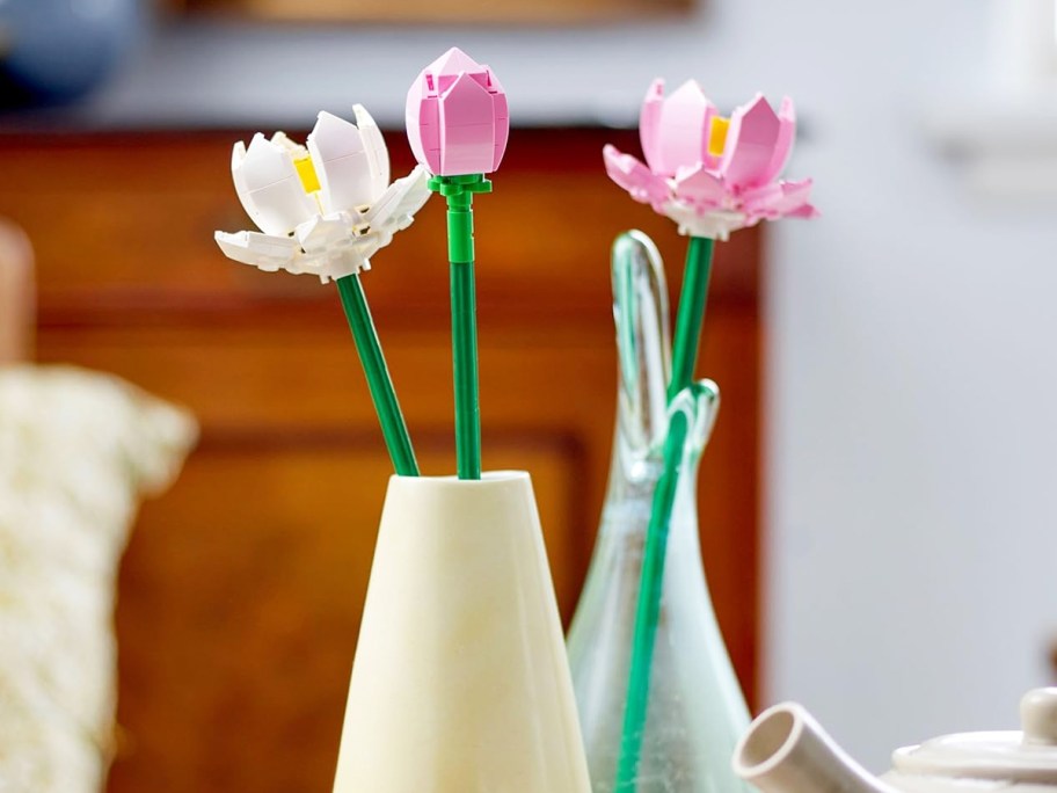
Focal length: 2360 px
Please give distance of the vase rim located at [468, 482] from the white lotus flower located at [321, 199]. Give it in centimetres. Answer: Best guess: 9.0 centimetres.
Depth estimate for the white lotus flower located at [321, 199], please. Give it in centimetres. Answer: Close to 66.6 centimetres.
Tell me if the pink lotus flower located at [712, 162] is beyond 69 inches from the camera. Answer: No
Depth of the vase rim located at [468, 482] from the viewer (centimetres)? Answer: Looks like 67.2 centimetres.
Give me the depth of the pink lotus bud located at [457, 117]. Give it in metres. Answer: Approximately 0.640 metres.
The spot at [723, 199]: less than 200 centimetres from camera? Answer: Yes
